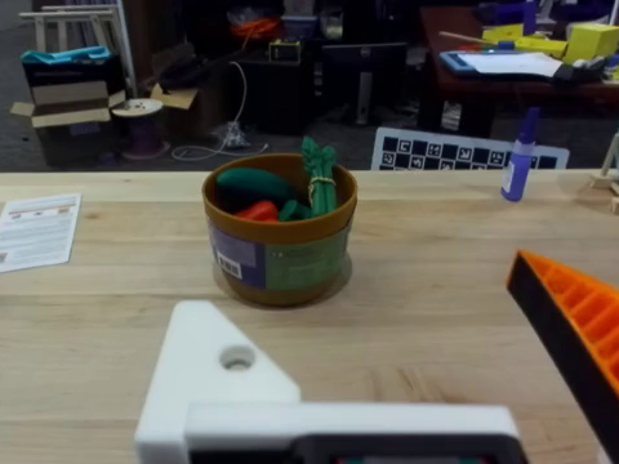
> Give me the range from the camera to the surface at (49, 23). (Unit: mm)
The depth is 3560 millimeters.
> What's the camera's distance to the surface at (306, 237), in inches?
Around 15.4 inches.
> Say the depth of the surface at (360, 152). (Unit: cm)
It's 318.5 centimeters away.
